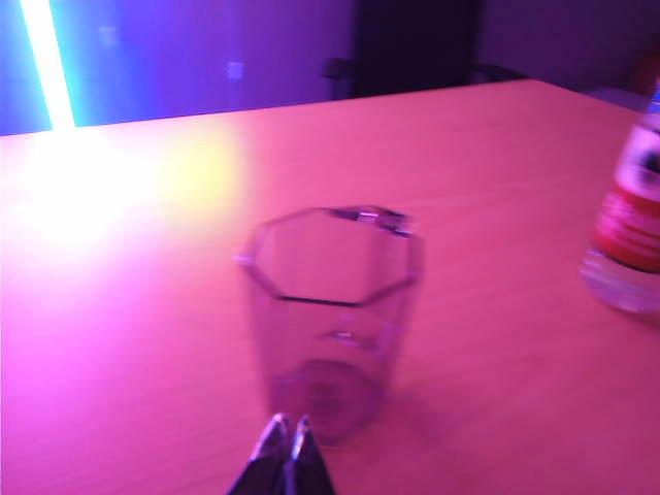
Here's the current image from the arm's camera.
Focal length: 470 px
**Question:** Ignore everything else; how wide is the mug? Answer in mm. No need to be exact. Number only.
**Answer:** 73

**Question:** Next, the distance between the bottle seen at [629, 228] and the mug seen at [330, 321]. Answer in mm. No need to be exact. Number only.
**Answer:** 243

**Question:** Depth-wise, the bottle or the mug: which comes first?
**Answer:** mug

**Question:** Estimate the physical length of the mug from the picture. Answer in mm. No need to be exact. Number only.
**Answer:** 117

